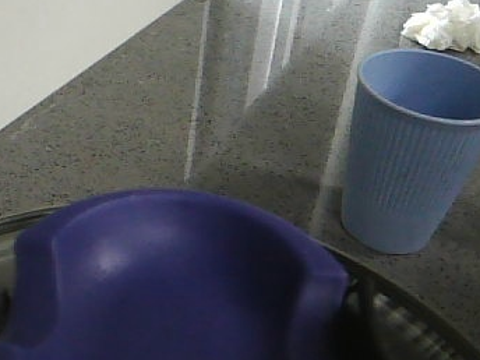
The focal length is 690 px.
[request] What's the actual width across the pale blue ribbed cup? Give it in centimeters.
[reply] 7.0 centimetres
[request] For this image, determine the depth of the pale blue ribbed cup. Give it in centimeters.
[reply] 35.7 centimetres
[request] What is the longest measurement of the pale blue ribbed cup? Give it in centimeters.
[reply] 12.0 centimetres
